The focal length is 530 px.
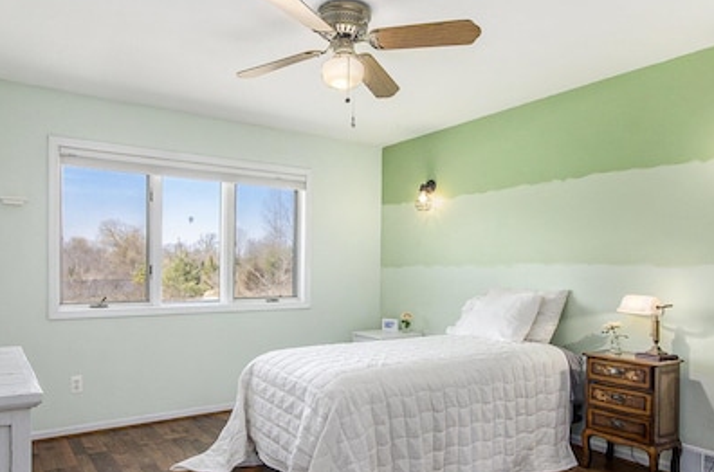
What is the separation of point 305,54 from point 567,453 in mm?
2840

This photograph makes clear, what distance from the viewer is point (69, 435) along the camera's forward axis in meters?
3.60

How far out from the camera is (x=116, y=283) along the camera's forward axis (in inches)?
157

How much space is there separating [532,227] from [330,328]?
81.7 inches

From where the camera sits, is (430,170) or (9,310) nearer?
(9,310)

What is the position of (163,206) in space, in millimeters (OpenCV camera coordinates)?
(-1557, -229, 4196)

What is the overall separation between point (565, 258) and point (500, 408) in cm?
133

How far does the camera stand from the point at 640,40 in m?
3.12

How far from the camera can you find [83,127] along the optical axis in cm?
382

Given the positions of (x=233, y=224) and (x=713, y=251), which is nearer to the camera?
(x=713, y=251)

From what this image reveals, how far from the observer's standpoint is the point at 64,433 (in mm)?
3585

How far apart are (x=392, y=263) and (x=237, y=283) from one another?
5.24 feet

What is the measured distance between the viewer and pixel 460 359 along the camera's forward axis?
3037 millimetres

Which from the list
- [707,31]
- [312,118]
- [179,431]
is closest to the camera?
[707,31]

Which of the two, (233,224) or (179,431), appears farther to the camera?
(233,224)

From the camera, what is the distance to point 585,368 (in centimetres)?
359

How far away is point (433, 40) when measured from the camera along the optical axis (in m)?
2.45

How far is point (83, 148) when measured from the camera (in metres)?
3.82

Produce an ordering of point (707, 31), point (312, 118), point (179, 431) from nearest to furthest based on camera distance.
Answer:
point (707, 31)
point (179, 431)
point (312, 118)

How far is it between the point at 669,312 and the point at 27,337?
4.18 meters

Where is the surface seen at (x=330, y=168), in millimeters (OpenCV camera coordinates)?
(-261, -632, 5136)

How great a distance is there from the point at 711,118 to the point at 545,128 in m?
1.07

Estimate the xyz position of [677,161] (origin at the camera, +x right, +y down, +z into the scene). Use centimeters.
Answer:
(191, -43, 334)
